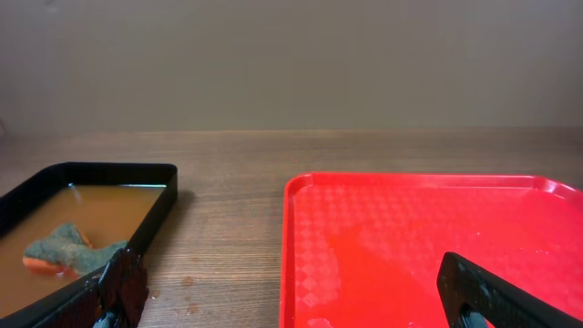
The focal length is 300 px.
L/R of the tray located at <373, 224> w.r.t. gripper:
right
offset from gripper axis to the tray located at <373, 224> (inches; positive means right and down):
[4.0, 6.0]
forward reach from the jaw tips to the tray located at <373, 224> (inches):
8.8
